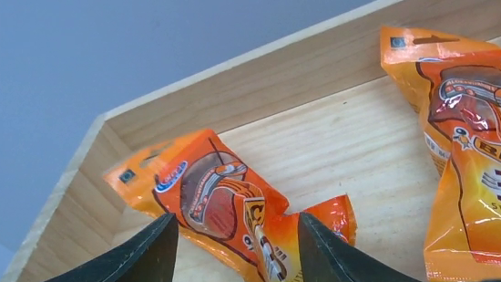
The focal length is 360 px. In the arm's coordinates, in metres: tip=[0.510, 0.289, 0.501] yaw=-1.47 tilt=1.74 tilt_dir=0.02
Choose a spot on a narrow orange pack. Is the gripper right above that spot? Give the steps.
Narrow orange pack: pixel (189, 177)
Where the gripper would land: (253, 246)
Error right in the image ≈ -0.024 m
Error up in the image ≈ 0.034 m
Image right, in the arm's axes = (cos(yaw), sin(yaw)) = (cos(-1.47), sin(-1.47)) = (0.101, -0.995)
Image up, in the arm's axes = (-sin(yaw), cos(yaw)) = (0.995, 0.101)
Move = error right · image right + error up · image up = -0.024 · (0.101, -0.995) + 0.034 · (0.995, 0.101) = (0.031, 0.027) m
New position = tip + move = (0.510, 0.289) + (0.031, 0.027) = (0.541, 0.316) m
Length of the move = √(0.031² + 0.027²) = 0.041 m
Lined up (within 0.02 m)? 0.041 ≥ 0.02, so no
